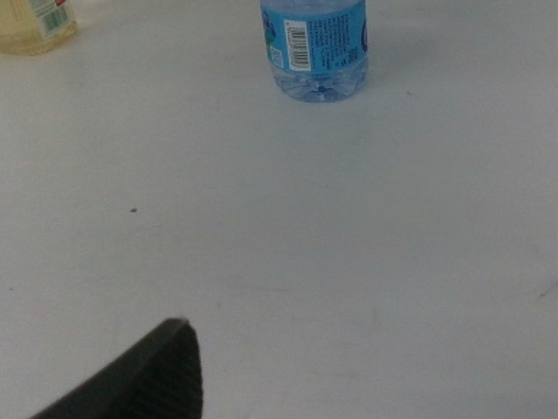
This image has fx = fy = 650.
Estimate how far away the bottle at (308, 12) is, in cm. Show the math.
True size ≈ 6.2 cm
Edges: (262, 17), (364, 8)
Size in the image = √((364 − 262)² + (17 − 8)²) = 102 px
Distance = focal length × true size ÷ size in the image = 650 × 6.2 ÷ 102 = 39.5 cm
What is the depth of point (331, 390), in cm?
25.4
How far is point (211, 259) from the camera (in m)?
0.313
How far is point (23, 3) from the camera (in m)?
0.467
